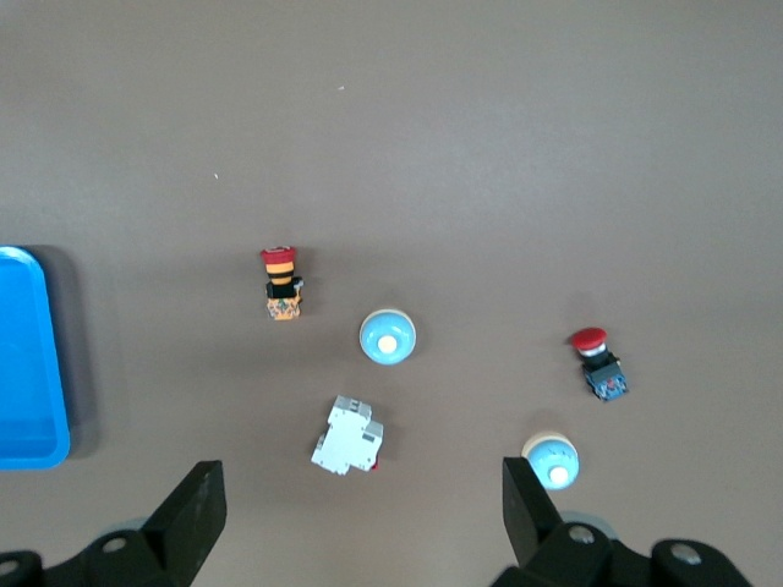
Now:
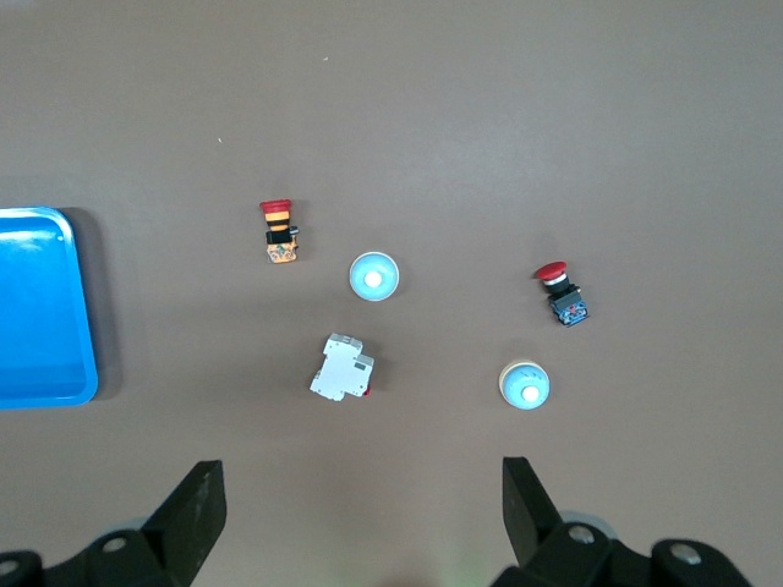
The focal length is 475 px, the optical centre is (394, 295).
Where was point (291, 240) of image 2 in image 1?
[295, 294]
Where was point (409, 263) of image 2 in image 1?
[427, 322]
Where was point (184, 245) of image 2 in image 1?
[172, 292]
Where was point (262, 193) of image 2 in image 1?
[263, 239]
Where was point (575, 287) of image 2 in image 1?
[614, 359]
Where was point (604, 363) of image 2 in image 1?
[641, 440]
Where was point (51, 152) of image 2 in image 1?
[22, 182]
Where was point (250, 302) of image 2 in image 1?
[245, 359]
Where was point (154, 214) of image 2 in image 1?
[139, 257]
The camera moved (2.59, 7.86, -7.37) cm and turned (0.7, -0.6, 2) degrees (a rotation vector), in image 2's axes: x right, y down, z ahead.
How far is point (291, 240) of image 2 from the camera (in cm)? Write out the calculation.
Same point in image 1: (295, 294)
Lens distortion: small
Corrected for the turn = (295, 294) rotated by (-0.7, 0.6, -2) degrees = (300, 303)
Parallax in y = 303 - 240 = 63 px
Pixels from centre = 303 - 295 = 8 px
Depth = (focal length * move down - pixels from centre * move ahead) / parallax = (475 * 7.86 - 8 * (-7.37)) / 63 = (3733.5 - (-58.96)) / 63 = 3792.46 / 63 = 60.2 cm
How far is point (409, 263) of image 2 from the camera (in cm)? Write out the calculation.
Same point in image 1: (427, 322)
Lens distortion: small
Corrected for the turn = (427, 322) rotated by (-0.7, 0.6, -2) degrees = (433, 327)
Parallax in y = 327 - 263 = 64 px
Pixels from centre = 327 - 295 = 32 px
Depth = (focal length * move down - pixels from centre * move ahead) / parallax = (475 * 7.86 - 32 * (-7.37)) / 64 = (3733.5 - (-235.84)) / 64 = 3969.34 / 64 = 62.0 cm
